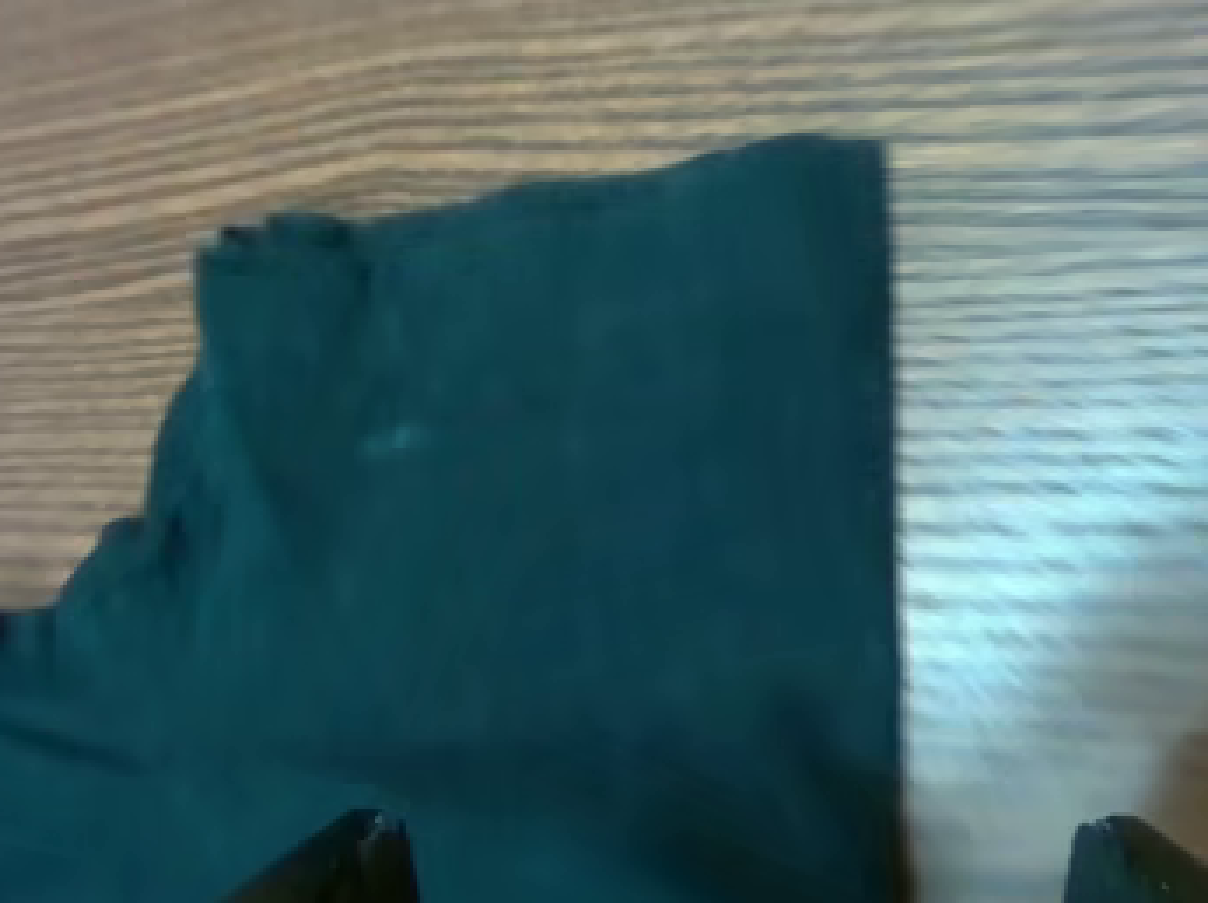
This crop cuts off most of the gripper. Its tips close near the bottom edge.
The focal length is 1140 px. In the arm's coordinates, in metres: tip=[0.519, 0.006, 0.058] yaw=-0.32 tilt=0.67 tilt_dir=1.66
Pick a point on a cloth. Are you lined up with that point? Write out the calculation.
Cloth: pixel (484, 600)
Going straight down, the gripper lands at: (880, 793)
Gap right in the image ≈ -0.063 m
Gap up in the image ≈ 0.027 m
Image right, in the arm's axes = (cos(yaw), sin(yaw)) = (cos(-0.32), sin(-0.32)) = (0.949, -0.315)
Image up, in the arm's axes = (-sin(yaw), cos(yaw)) = (0.315, 0.949)
Move = gap right × image right + gap up × image up = -0.063 × (0.949, -0.315) + 0.027 × (0.315, 0.949) = (-0.051, 0.045) m
Goal = tip + move = (0.519, 0.006) + (-0.051, 0.045) = (0.468, 0.051) m
Distance to move = √((-0.051)² + 0.045²) = 0.068 m
Lined up (within 0.02 m)? 0.068 ≥ 0.02, so no
